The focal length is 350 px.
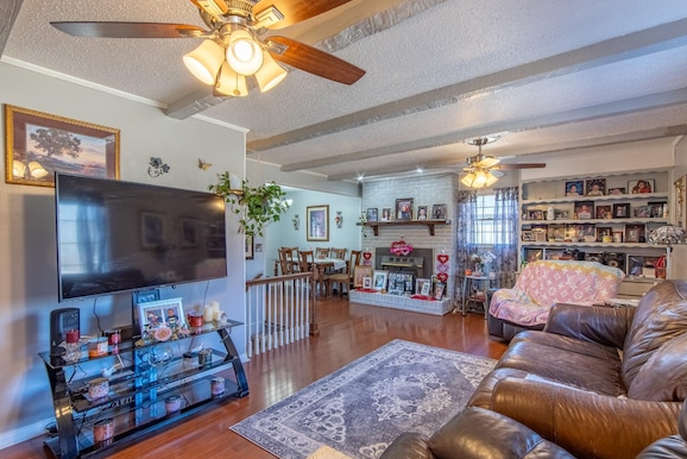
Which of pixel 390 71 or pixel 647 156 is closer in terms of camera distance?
pixel 390 71

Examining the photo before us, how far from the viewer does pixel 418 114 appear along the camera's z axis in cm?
327

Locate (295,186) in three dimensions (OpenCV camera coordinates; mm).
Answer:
(-814, -724, 5903)

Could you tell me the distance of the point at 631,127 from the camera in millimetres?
3668

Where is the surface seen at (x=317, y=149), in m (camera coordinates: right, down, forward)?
(-0.34, -1.03, 4.57)

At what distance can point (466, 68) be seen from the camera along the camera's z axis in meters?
2.36

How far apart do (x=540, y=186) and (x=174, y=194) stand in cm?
520

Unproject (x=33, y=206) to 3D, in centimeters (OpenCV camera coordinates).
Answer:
(-203, -15, 225)

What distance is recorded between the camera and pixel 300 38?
1.94 meters

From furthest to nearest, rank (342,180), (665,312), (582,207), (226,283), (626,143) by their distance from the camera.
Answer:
(342,180) → (582,207) → (626,143) → (226,283) → (665,312)

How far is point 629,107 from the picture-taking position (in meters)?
2.93

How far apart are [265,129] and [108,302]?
215 centimetres

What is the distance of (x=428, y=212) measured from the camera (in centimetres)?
646

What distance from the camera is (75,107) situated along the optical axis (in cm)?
244

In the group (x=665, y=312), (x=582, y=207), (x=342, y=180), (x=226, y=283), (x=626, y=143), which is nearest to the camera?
(x=665, y=312)

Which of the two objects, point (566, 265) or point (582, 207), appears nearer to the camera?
point (566, 265)

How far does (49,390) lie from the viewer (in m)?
2.31

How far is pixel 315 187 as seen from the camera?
20.6 feet

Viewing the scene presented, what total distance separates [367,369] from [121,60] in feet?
10.2

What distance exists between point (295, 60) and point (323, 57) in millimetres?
133

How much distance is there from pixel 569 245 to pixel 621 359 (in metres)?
3.05

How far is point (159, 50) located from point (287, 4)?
128cm

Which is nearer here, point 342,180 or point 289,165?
point 289,165
